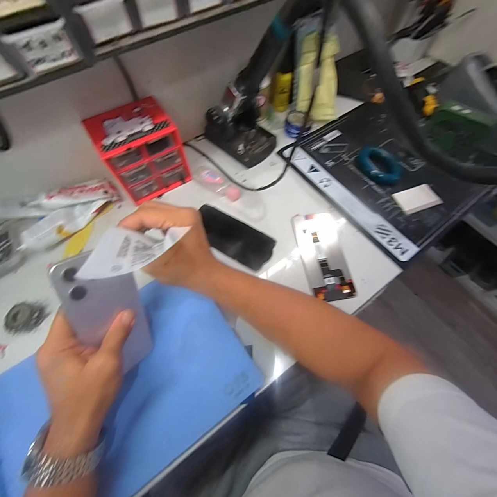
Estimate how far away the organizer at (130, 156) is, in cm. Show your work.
Endpoints: (119, 106), (164, 193)
Actual span ≈ 17.9 cm
Apparent span = √((164 − 119)² + (193 − 106)²) = 98 px
Focal length ≈ 230 px
Distance = focal length × actual span / apparent span = 230 × 17.9 / 98 = 42.0 cm
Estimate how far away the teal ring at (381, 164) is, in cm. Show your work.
Endpoints: (359, 151), (399, 179)
Actual span ≈ 9.6 cm
Apparent span = √((399 − 359)² + (179 − 151)²) = 49 px
Distance = focal length × actual span / apparent span = 230 × 9.6 / 49 = 45.1 cm
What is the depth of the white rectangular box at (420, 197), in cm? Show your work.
Endpoints: (391, 195), (443, 202)
Actual span ≈ 10.1 cm
Apparent span = √((443 − 391)² + (202 − 195)²) = 52 px
Distance = focal length × actual span / apparent span = 230 × 10.1 / 52 = 44.7 cm
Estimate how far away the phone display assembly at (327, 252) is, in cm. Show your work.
Endpoints: (309, 214), (336, 301)
Actual span ≈ 15.6 cm
Apparent span = √((336 − 309)² + (301 − 214)²) = 91 px
Distance = focal length × actual span / apparent span = 230 × 15.6 / 91 = 39.4 cm
